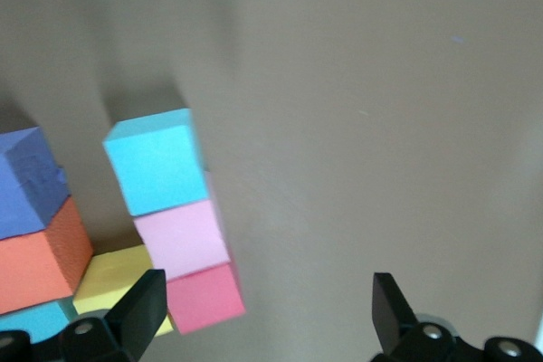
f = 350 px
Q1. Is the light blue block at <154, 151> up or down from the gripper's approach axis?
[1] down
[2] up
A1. 2

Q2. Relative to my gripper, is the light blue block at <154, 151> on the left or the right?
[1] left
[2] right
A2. 1

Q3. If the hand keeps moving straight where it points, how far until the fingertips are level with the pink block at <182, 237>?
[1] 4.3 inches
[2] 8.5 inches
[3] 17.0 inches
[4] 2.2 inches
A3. 1

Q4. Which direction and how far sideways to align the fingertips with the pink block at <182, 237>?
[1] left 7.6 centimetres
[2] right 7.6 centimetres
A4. 1

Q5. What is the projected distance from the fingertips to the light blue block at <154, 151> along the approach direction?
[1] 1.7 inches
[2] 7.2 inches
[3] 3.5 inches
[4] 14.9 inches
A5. 3

